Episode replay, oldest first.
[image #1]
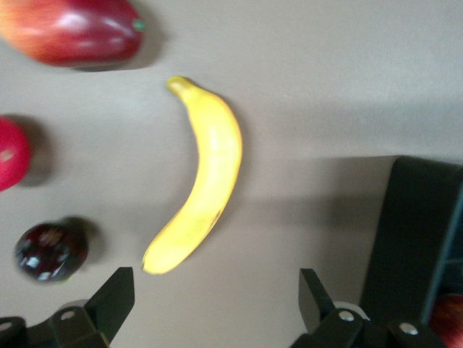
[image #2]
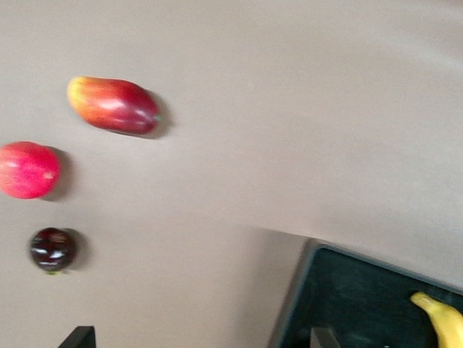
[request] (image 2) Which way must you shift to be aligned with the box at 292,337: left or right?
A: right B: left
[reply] A
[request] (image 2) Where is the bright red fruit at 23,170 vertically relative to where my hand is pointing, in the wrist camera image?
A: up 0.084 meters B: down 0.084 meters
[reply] A
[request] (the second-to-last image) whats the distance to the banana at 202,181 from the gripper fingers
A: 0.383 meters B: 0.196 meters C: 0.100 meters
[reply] C
